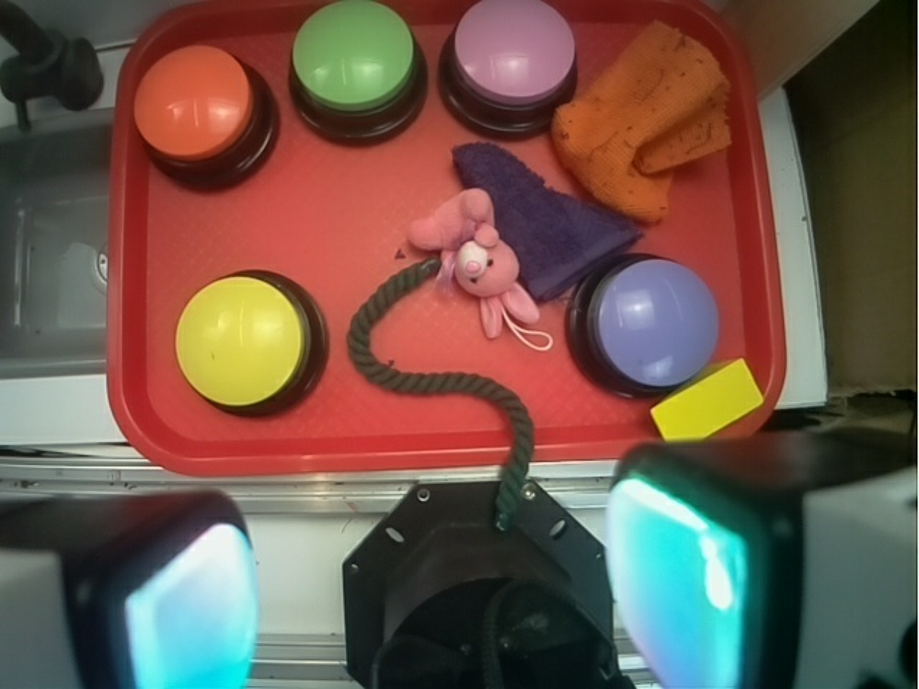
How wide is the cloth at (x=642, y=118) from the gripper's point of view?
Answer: 96 millimeters
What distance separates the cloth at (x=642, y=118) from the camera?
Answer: 253 millimeters
